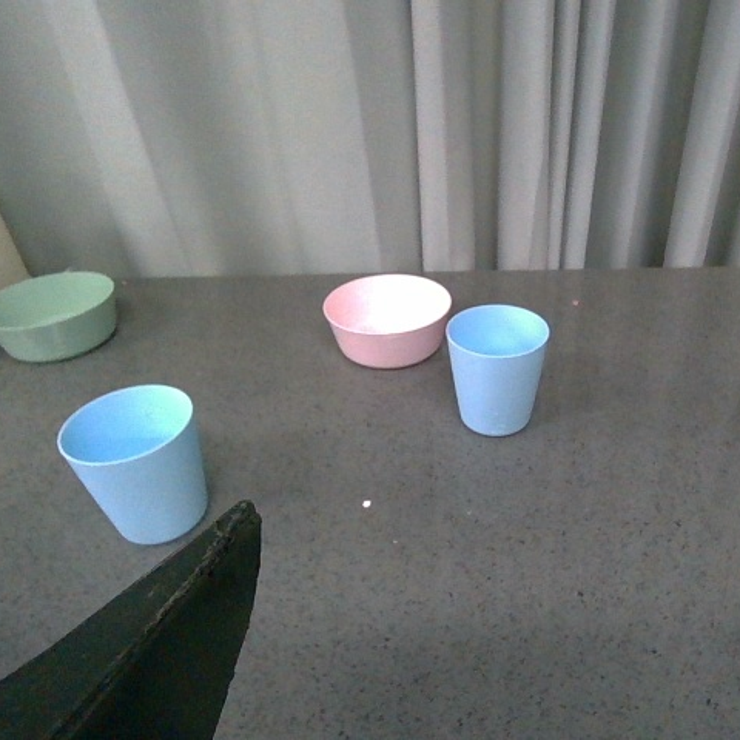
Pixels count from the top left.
What lateral offset do the fingertips have to make up to be aligned with the cup at (147, 458)?
=> 19.0 centimeters to the left.
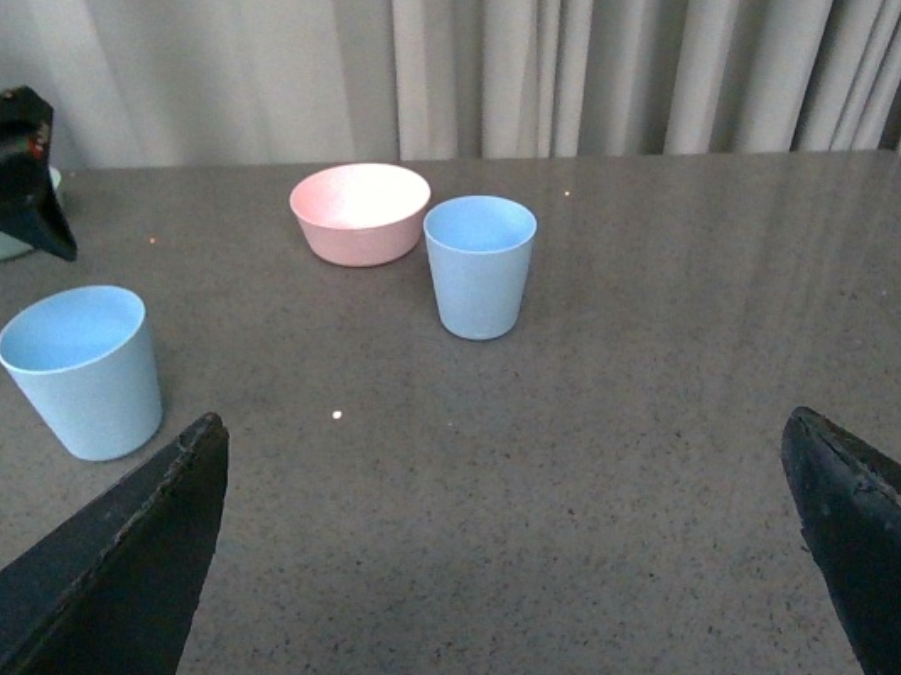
What lateral offset do the fingertips have to make up to be aligned with the cup at (107, 378)?
=> 19.2 centimeters to the left.
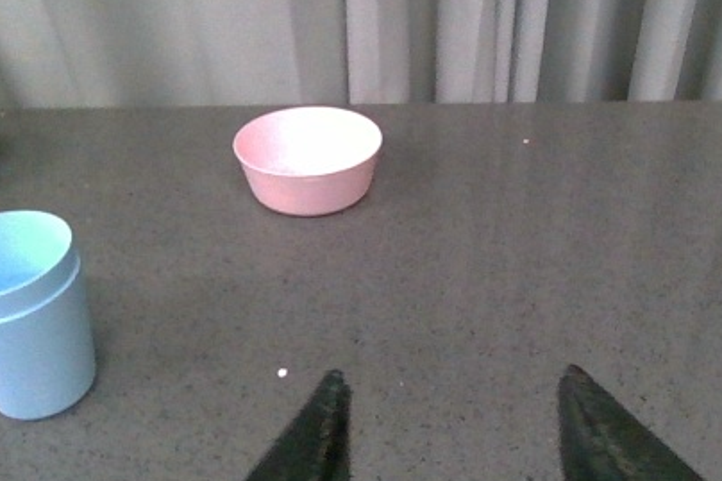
What lateral offset do the fingertips have to make up to be aligned with the cup?
=> 19.8 centimeters to the left.
